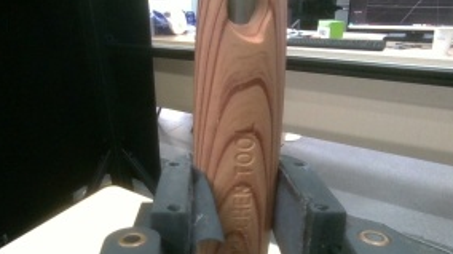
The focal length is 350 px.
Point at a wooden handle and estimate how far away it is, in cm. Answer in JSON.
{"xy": [238, 79], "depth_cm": 8.4}
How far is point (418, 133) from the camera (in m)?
1.195
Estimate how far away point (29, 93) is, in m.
1.170
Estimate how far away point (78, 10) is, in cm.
120.0
